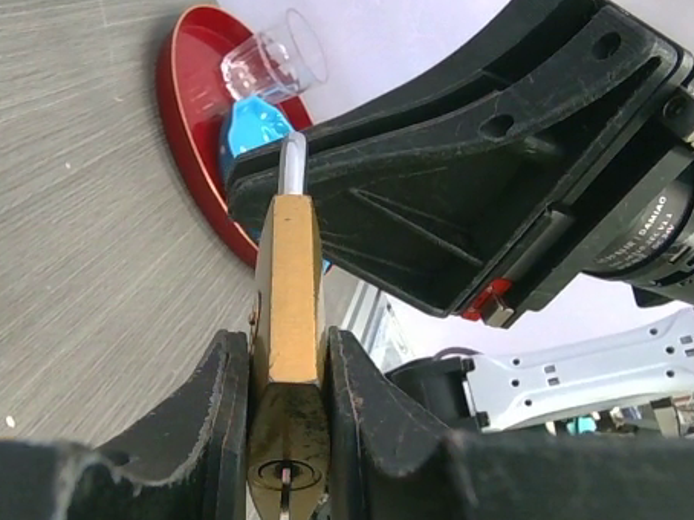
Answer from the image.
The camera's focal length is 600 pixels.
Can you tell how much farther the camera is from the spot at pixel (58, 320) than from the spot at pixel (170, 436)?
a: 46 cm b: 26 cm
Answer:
b
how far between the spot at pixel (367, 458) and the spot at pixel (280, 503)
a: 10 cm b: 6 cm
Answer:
b
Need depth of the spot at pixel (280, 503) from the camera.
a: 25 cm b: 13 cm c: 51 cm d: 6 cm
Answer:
b
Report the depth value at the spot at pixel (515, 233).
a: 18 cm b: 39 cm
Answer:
a
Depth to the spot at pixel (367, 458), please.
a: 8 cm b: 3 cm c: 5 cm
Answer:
a
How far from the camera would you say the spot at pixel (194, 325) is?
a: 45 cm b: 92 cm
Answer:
a
